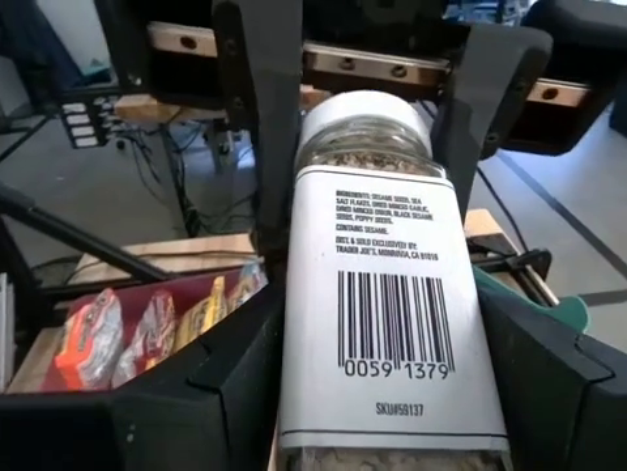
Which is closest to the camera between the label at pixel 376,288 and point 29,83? The label at pixel 376,288
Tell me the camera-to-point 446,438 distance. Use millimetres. 73 millimetres
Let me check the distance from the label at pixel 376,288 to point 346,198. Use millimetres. 25 millimetres
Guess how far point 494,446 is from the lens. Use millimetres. 75 millimetres
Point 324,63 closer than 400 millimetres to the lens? Yes
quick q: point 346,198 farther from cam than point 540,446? Yes
